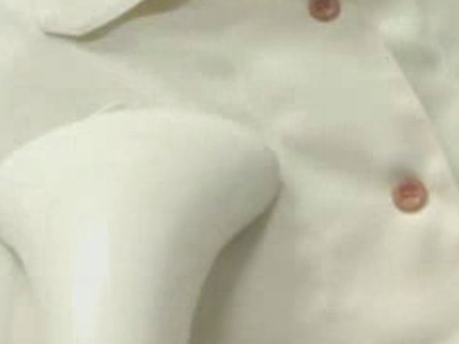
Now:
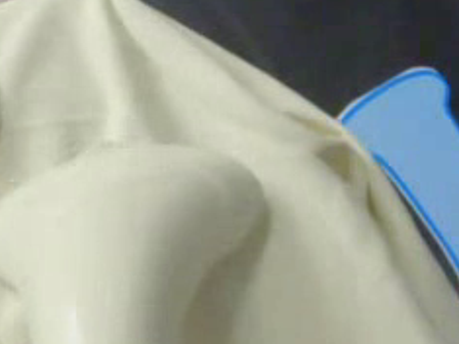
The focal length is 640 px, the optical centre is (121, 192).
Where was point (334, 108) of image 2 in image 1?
out of view
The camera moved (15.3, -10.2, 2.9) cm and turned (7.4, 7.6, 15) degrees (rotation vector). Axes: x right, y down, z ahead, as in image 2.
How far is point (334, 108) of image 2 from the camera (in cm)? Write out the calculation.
Same point in image 1: out of view, so can't triangulate
Estimated depth ≈ 64.0 cm
